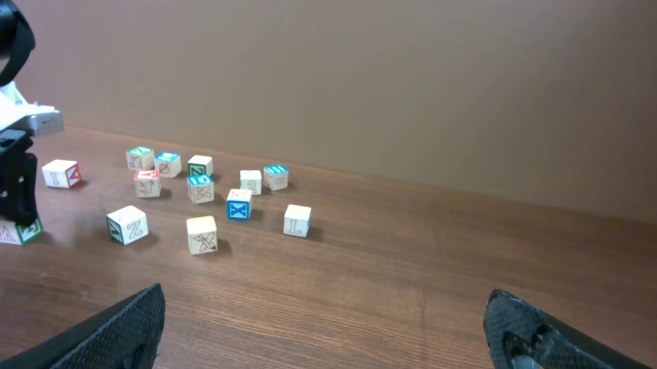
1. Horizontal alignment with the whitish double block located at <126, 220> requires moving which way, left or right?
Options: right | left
left
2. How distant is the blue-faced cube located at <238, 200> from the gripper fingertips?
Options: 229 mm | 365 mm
365 mm
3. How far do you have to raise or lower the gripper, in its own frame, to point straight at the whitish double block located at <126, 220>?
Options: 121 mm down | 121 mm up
121 mm down
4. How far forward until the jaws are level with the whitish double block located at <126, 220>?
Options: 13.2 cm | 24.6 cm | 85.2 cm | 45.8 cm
24.6 cm
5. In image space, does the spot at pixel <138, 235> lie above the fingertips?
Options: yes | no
yes
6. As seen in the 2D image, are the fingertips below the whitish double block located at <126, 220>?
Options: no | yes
yes
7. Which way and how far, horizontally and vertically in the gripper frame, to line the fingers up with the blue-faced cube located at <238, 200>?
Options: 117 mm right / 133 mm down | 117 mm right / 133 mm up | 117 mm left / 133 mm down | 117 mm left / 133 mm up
117 mm left / 133 mm down
